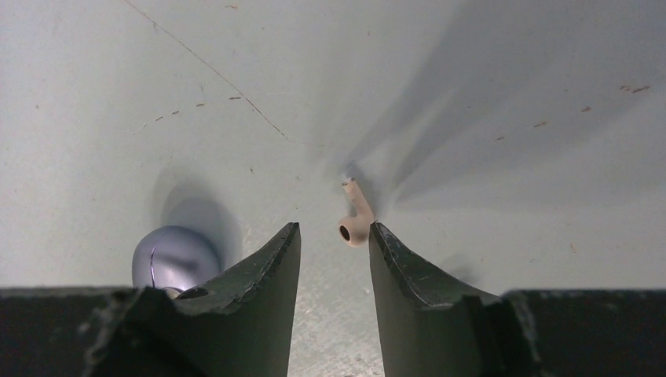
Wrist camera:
which farther the point at 34,253 or the cream-white earbud located at 355,220 ... The point at 34,253
distance camera to the point at 325,132 ... 15 cm
Euclidean distance the cream-white earbud located at 355,220 to the point at 164,159 ... 11 cm
the point at 157,283 depth from viewpoint ... 18 cm
real distance the point at 325,132 to the point at 189,210 ... 9 cm
the point at 557,260 compared to the point at 189,210, nearer ... The point at 557,260
range to the point at 164,159 ... 18 cm
sensor-to-point at 224,285 distance ... 8 cm
